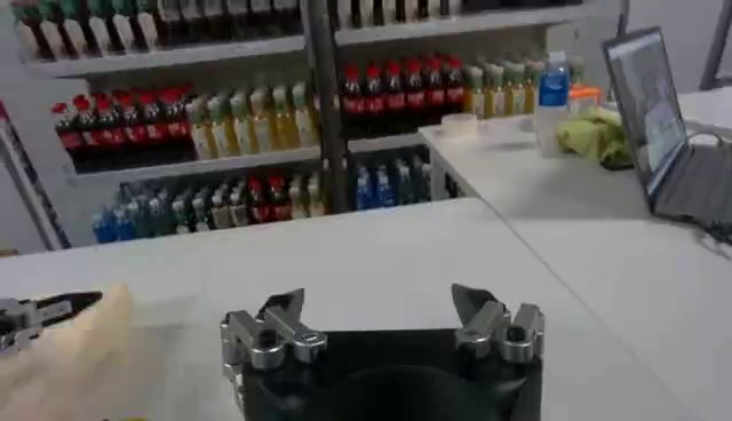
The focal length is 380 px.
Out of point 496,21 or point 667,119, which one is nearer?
point 667,119

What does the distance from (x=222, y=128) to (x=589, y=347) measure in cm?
128.2

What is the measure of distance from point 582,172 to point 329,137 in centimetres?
77.6

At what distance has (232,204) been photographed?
4.594 feet

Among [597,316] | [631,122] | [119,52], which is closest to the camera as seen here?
[597,316]

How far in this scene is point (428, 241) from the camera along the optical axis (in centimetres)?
53.8

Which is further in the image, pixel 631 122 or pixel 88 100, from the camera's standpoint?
pixel 88 100

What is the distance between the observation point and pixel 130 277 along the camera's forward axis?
52.2cm

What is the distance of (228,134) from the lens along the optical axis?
52.18 inches

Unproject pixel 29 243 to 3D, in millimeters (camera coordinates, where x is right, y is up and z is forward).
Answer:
(-1874, -138, 2058)

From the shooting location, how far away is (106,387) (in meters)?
0.34

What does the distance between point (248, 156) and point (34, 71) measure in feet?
2.30

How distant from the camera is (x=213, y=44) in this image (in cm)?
124.0

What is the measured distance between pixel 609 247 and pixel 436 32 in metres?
1.04

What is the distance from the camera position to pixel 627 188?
64.2cm

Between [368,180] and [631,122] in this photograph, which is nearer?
[631,122]

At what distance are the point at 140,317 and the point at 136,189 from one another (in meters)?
1.35

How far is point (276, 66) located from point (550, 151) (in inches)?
45.09

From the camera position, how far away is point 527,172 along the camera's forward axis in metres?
0.76

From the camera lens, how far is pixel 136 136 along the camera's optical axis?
1.30 metres

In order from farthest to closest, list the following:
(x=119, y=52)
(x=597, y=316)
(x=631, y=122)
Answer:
(x=119, y=52) → (x=631, y=122) → (x=597, y=316)

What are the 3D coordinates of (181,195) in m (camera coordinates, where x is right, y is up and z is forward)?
(-0.747, 0.090, 1.489)

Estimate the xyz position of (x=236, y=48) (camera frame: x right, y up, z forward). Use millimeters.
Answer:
(-434, 546, 1215)
